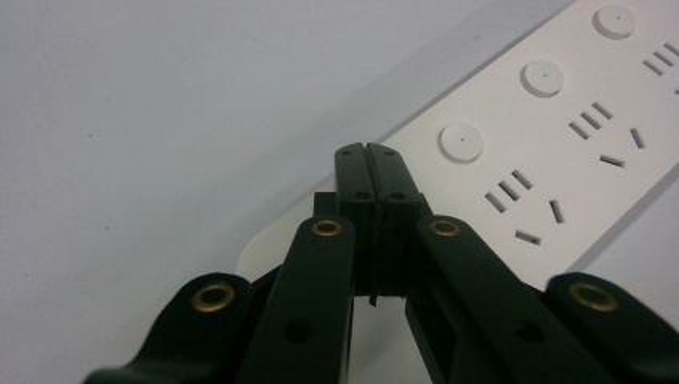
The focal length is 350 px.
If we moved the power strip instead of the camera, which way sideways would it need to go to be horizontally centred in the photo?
left

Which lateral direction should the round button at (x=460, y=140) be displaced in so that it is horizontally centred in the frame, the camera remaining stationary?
left

